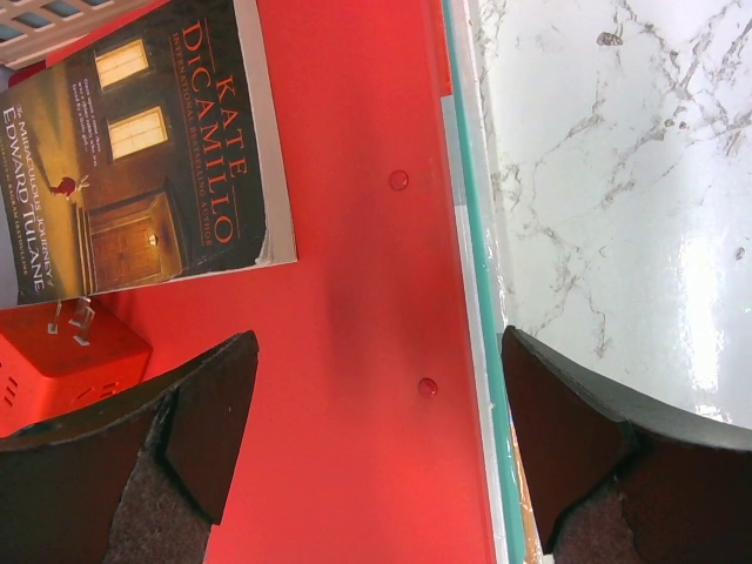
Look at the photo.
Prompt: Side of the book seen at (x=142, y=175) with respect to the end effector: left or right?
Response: left

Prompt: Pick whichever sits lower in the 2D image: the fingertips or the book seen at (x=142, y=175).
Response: the fingertips

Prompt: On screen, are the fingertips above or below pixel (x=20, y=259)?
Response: below

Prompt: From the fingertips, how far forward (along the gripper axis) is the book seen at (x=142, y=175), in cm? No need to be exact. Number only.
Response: 11

